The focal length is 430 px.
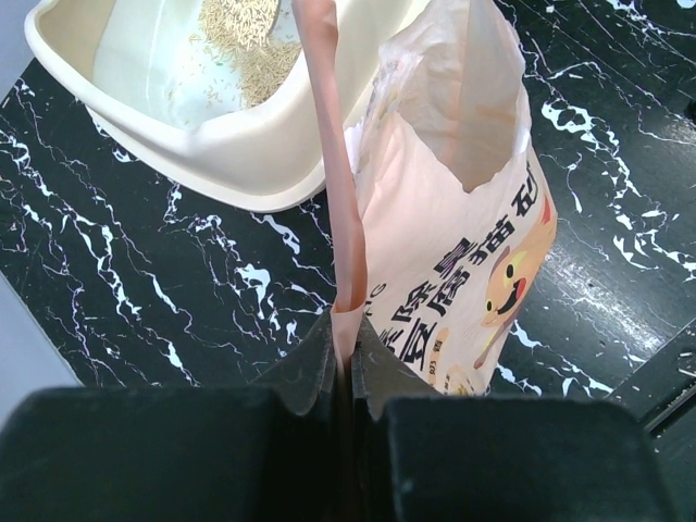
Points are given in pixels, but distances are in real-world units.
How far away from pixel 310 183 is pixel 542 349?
0.773 feet

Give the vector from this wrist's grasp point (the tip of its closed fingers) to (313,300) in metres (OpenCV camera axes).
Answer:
(-0.033, 0.015, 0.260)

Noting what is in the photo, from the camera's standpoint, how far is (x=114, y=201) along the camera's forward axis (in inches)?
18.79

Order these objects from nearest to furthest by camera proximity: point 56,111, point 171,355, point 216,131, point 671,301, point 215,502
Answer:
1. point 215,502
2. point 216,131
3. point 671,301
4. point 171,355
5. point 56,111

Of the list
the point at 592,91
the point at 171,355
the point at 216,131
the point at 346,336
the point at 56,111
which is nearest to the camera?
the point at 346,336

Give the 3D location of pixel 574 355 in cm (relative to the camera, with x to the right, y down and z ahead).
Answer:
(18.6, 7.4, 34.8)

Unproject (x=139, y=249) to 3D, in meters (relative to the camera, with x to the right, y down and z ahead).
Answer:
(-0.231, -0.017, 0.465)

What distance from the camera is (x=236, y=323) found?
42.9 centimetres

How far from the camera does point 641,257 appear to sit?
338mm

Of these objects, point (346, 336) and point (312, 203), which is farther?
point (312, 203)

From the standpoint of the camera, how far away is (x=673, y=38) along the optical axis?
0.34m

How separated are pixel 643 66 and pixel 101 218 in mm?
553

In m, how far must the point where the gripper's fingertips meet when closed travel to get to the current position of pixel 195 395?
0.12

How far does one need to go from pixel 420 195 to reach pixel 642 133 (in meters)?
0.30

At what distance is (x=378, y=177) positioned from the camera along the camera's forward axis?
137mm

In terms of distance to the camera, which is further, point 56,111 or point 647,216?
point 56,111

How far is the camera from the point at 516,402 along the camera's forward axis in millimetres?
34

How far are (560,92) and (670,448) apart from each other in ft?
0.98

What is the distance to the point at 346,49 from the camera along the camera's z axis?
27.8cm

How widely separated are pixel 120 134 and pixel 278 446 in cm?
40.0

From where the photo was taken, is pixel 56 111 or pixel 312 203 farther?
pixel 56 111

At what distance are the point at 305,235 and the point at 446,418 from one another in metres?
0.39

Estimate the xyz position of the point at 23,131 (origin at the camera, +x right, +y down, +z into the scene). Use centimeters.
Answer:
(-40.4, -16.6, 51.9)

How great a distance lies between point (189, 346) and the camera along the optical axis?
442 millimetres

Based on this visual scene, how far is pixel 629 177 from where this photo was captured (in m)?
0.34

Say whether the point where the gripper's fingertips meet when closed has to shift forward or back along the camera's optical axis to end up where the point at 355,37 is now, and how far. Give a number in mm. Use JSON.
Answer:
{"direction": "forward", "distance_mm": 130}

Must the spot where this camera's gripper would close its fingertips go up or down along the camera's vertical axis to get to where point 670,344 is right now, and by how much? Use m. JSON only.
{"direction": "down", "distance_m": 0.043}
